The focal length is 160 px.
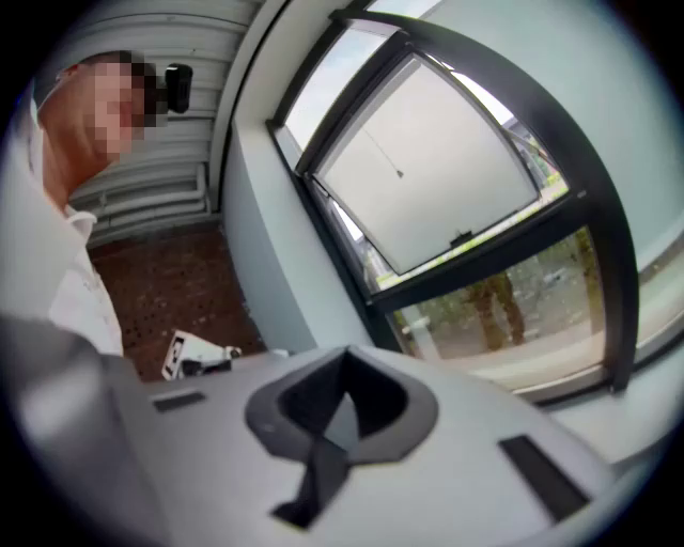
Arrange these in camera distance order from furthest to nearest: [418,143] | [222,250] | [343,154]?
[222,250] → [343,154] → [418,143]

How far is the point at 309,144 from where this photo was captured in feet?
2.246

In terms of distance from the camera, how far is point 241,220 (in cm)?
91.3

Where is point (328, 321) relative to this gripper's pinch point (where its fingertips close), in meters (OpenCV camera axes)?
(-0.056, 0.154, 0.516)

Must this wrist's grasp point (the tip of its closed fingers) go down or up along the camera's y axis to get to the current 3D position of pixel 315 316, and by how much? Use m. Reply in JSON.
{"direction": "down", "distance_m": 0.129}

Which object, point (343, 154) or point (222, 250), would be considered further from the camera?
point (222, 250)

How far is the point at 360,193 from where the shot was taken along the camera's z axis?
0.821 m

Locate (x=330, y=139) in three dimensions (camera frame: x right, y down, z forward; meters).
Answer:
(-0.064, -0.612, 0.637)

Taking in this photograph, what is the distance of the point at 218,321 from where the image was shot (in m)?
1.220

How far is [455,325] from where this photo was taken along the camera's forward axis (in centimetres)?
150.8

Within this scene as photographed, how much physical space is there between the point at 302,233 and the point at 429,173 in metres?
0.641

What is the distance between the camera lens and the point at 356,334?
0.674m

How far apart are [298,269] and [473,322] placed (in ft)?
5.853

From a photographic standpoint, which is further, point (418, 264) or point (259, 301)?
point (259, 301)

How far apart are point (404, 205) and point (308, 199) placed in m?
0.494

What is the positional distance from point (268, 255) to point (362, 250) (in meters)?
0.476

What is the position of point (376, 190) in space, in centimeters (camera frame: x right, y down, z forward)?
(16.6, -40.3, 77.0)

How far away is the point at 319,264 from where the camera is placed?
716 mm

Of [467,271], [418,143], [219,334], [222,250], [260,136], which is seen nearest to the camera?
[467,271]

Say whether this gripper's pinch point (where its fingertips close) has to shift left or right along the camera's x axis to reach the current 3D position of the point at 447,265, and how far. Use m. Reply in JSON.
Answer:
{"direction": "right", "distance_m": 0.331}

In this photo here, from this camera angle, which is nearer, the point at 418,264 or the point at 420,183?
the point at 420,183

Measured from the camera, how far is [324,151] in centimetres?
69.6

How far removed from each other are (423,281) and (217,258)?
6.061 feet

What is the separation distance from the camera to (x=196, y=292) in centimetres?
118.8

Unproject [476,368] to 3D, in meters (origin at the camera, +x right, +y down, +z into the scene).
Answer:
(0.825, 0.620, 0.747)

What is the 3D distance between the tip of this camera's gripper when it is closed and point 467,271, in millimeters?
492

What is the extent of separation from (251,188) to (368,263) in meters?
0.691
